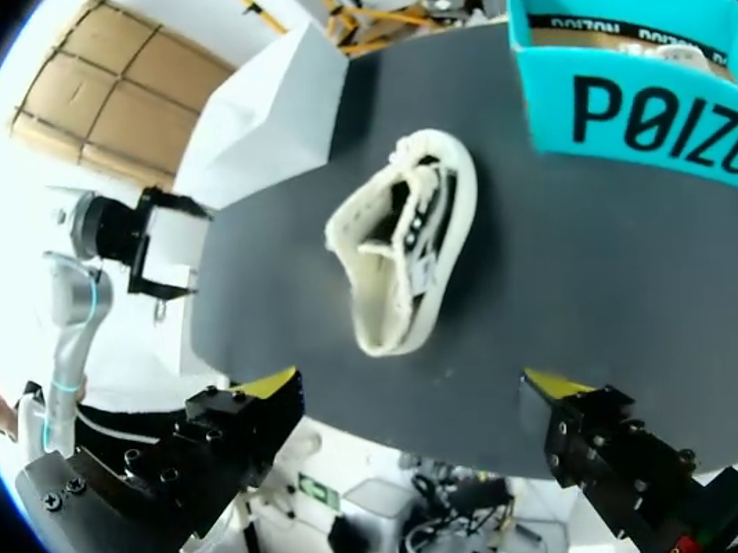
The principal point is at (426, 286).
### Determine the 3D coordinates of the shoebox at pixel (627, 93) in the camera frame, defined as x right, y up, z backward, and express them in inches.
(7.2, 6.0, -6.4)

### Using a camera-centered coordinate system with x right, y up, z backward, where is the shoe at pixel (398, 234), in inches?
(-0.5, 1.2, -9.4)

